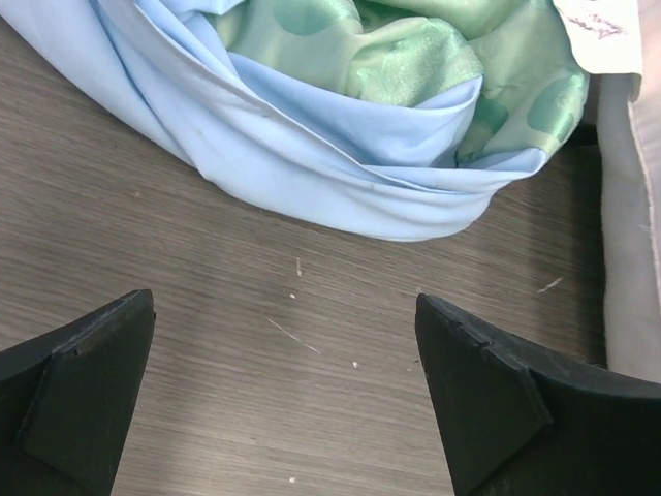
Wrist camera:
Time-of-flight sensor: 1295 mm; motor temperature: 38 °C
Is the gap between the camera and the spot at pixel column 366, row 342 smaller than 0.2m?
nope
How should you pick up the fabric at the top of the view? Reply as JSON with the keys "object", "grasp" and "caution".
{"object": "soft folded fabric", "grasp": "pinch a raised fold between the two fingers", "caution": "lift slowly so the cloth does not slip or snag"}
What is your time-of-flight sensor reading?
The time-of-flight sensor reads 1295 mm.
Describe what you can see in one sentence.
Two dark gripper fingers point toward a crumpled heap of light blue and green fabric on a brownish-grey wood-grain surface, with a pale item along the right edge.
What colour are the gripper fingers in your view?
The gripper fingers are black.
